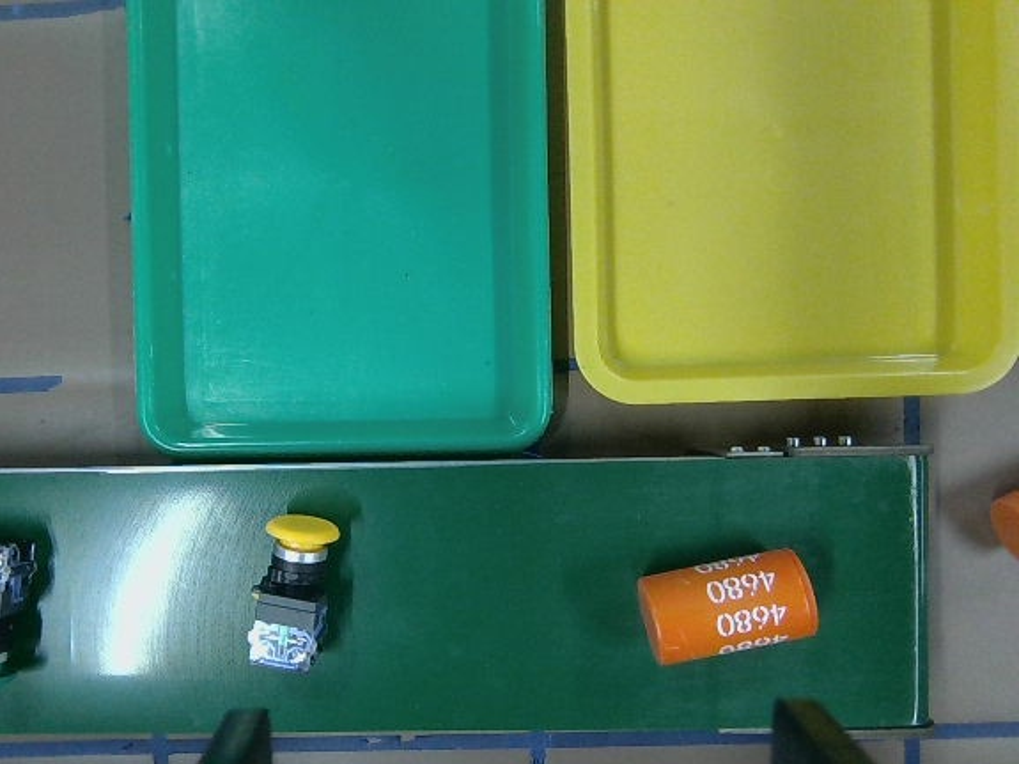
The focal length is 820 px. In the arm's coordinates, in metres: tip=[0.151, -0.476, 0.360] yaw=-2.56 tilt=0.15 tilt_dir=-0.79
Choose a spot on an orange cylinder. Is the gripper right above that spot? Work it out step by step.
Orange cylinder: at (748, 601)
Where the gripper would land: (496, 547)
Offset right in the image ≈ 0.131 m
Offset up in the image ≈ -0.029 m
Image right, in the arm's axes = (cos(yaw), sin(yaw)) = (cos(-2.56), sin(-2.56)) = (-0.836, -0.549)
Image up, in the arm's axes = (-sin(yaw), cos(yaw)) = (0.549, -0.836)
Move = offset right · image right + offset up · image up = 0.131 · (-0.836, -0.549) + (-0.029) · (0.549, -0.836) = (-0.125, -0.048) m
New position = tip + move = (0.151, -0.476) + (-0.125, -0.048) = (0.026, -0.524) m
Length of the move = √((-0.125)² + (-0.048)²) = 0.134 m
Lined up (within 0.02 m)? 0.134 ≥ 0.02, so no
